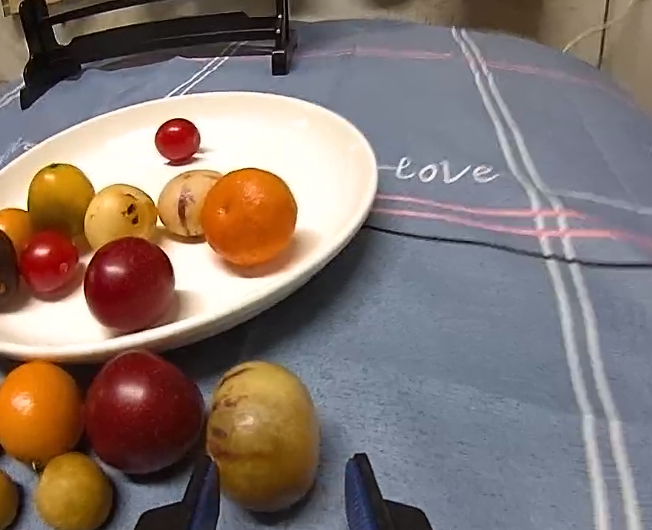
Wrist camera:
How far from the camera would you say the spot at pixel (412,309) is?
20.8 centimetres.

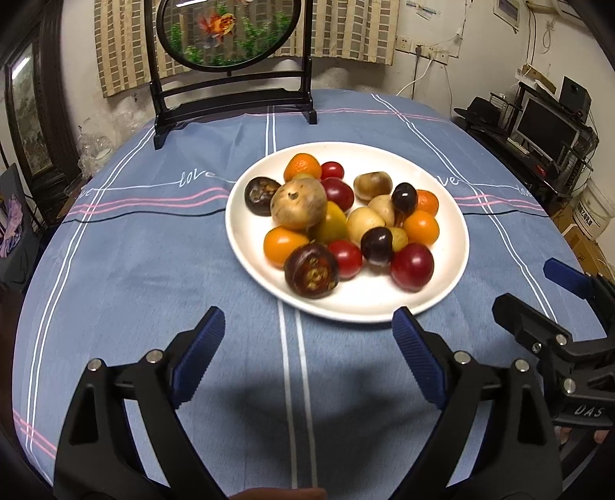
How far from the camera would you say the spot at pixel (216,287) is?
19.9 centimetres.

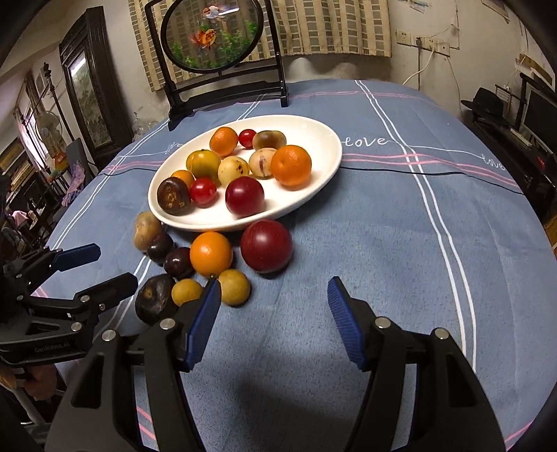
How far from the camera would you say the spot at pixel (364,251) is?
17.0 centimetres.

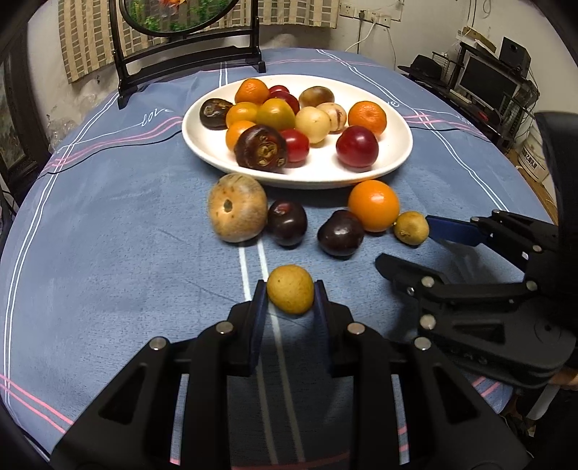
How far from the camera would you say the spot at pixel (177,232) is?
15.6 centimetres.

